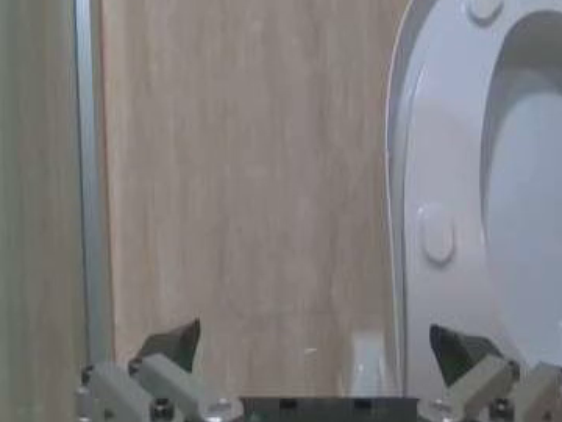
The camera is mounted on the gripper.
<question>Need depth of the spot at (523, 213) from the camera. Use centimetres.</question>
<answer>56.5 centimetres</answer>
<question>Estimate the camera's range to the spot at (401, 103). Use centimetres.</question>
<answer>52.9 centimetres</answer>
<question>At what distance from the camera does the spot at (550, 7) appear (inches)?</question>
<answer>21.2 inches</answer>
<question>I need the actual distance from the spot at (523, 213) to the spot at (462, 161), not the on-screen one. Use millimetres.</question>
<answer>117 millimetres</answer>
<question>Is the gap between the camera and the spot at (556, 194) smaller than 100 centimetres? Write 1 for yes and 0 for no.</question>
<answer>1</answer>
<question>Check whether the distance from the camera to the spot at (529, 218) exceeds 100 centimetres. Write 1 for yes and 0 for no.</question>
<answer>0</answer>
